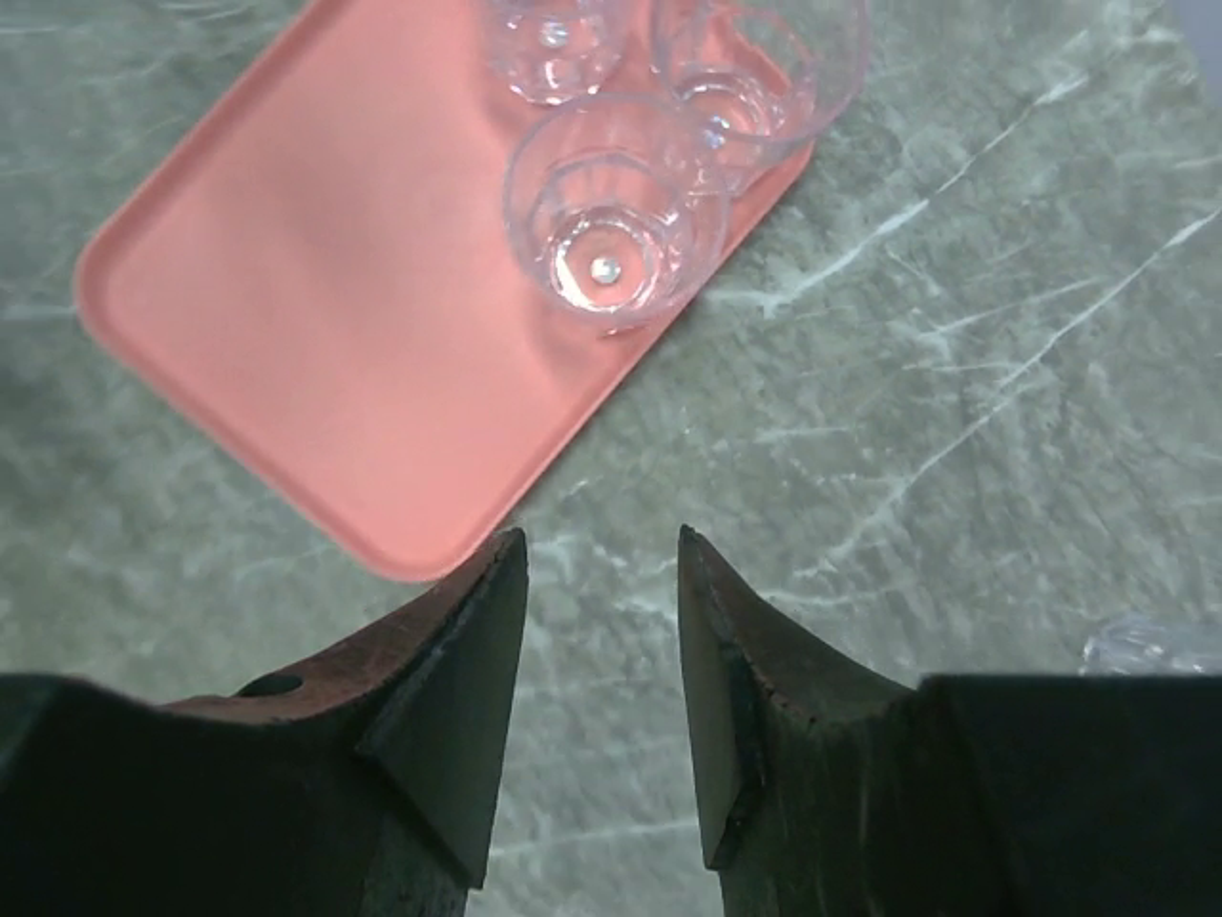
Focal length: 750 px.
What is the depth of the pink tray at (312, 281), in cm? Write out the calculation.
Actual size ≈ 22.2 cm
Edge pixels: (215, 107), (576, 428)
Apparent size = √((576 - 215)² + (428 - 107)²) = 483 px
Depth = focal length · actual size / apparent size = 750 · 22.2 / 483 = 34.5 cm
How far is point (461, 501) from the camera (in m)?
0.35
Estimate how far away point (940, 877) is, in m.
0.03
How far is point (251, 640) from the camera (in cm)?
35.0
